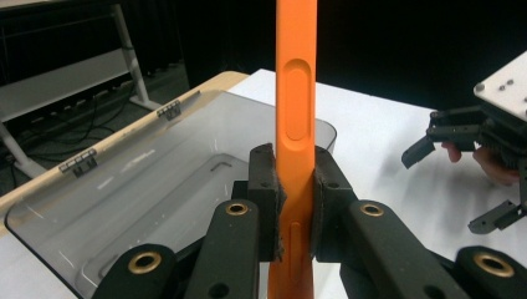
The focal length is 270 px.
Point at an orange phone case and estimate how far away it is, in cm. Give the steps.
Position in the image: (290, 270)
Edges: (277, 149), (314, 149)
Size in the image = 314 − 277 = 37 px
Real size ≈ 1.2 cm
Depth = focal length × real size / size in the image = 270 × 1.2 / 37 = 8.8 cm
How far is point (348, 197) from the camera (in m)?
0.078
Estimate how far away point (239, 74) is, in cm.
65.9
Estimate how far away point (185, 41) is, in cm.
151.2
